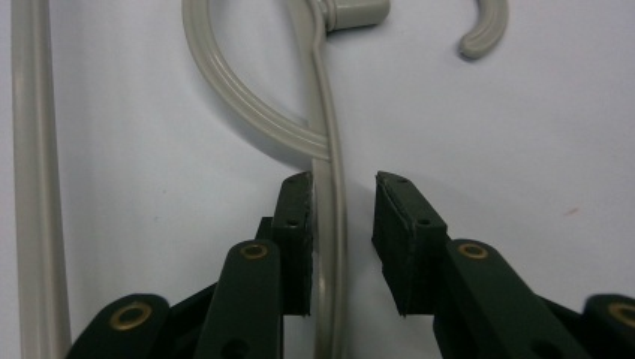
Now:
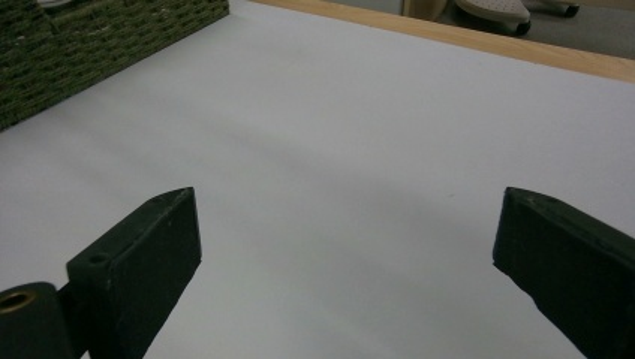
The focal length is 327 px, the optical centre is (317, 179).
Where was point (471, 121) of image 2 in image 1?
[613, 19]
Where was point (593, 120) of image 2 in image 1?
out of view
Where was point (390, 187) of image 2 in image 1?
[449, 186]
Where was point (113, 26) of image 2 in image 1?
out of view
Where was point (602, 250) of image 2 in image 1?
on the gripper
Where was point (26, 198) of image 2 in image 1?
out of view
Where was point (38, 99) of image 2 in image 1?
out of view
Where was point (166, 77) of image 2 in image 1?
out of view
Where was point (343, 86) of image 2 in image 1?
out of view
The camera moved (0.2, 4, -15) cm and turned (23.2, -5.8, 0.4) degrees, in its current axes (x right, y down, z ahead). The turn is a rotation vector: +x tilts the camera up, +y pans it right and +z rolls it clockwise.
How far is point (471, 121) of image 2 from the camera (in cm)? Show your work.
In image 1: (613, 19)
Lens distortion: small
Corrected for the turn = (613, 19) rotated by (-23.2, 5.8, -0.4) degrees = (640, 153)
Shift in x = 640 - 471 = 169 px
Pixels from centre = 640 - 317 = 323 px
Depth = (focal length · move right - pixels from centre · move ahead) / shift = (327 · 0.2 - 323 · (-15)) / 169 = (65.4 - (-4845)) / 169 = 4910.4 / 169 = 29.1 cm
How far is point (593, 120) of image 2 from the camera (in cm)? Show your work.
In image 1: out of view, so can't triangulate
Depth ≈ 28.1 cm
